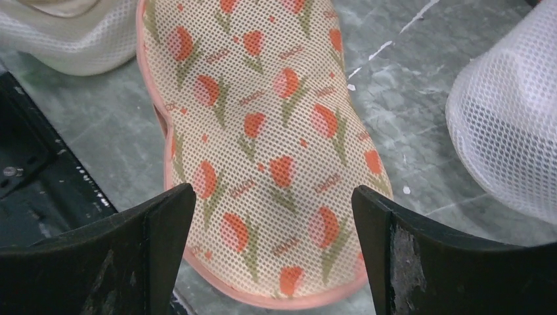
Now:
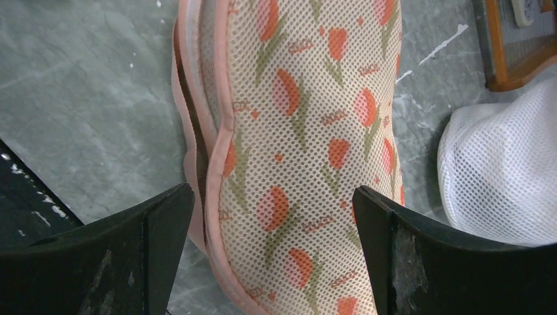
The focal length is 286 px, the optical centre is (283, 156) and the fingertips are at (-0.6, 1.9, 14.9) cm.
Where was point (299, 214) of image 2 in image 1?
[225, 182]
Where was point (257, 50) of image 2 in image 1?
[175, 67]
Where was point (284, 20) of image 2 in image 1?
[199, 43]
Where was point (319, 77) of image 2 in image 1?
[239, 72]
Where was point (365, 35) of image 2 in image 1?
[280, 27]
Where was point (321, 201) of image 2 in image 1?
[240, 167]
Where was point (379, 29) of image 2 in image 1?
[294, 17]
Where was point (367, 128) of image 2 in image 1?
[285, 99]
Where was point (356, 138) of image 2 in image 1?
[272, 109]
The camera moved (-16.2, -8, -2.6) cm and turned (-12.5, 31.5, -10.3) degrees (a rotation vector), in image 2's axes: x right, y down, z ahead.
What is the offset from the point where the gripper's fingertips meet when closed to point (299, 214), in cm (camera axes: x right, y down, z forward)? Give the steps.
Same point in image 1: (225, 182)
Lens distortion: small
Without the rotation = (225, 182) rotated by (12.5, -31.5, 10.3) degrees = (16, 83)
Parallax in x = 16 - 299 = -283 px
Pixels from centre = 16 - 283 = -267 px
Depth = (focal length · move right - pixels from centre · move ahead) / parallax = (286 · (-16.2) - (-267) · (-2.6)) / (-283) = (-4633.2 - 694.2) / (-283) = -5327.4 / (-283) = 18.8 cm
Right of the camera = (x - centre x) · depth / focal length = (299 - 283) · 18.8 / 286 = 1.1 cm
Down from the camera = (y - centre y) · depth / focal length = (214 - 156) · 18.8 / 286 = 3.8 cm
Offset = (right, down, depth) - fingertips = (1.1, 3.8, 18.8) - (-0.6, 1.9, 14.9) = (1.7, 1.9, 3.9) cm
Between the fingers? no
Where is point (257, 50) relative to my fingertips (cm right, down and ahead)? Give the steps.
Same point in image 1: (175, 67)
Lens distortion: small
Without the rotation = (175, 67) rotated by (12.5, -31.5, 10.3) degrees = (-83, -137)
Parallax in x = -83 - 257 = -340 px
Pixels from centre = -83 - 283 = -366 px
Depth = (focal length · move right - pixels from centre · move ahead) / parallax = (286 · (-16.2) - (-366) · (-2.6)) / (-340) = (-4633.2 - 951.6) / (-340) = -5584.8 / (-340) = 16.4 cm
Right of the camera = (x - centre x) · depth / focal length = (257 - 283) · 16.4 / 286 = -1.5 cm
Down from the camera = (y - centre y) · depth / focal length = (50 - 156) · 16.4 / 286 = -6.1 cm
Offset = (right, down, depth) - fingertips = (-1.5, -6.1, 16.4) - (-0.6, 1.9, 14.9) = (-0.9, -8.0, 1.5) cm
Between the fingers? no
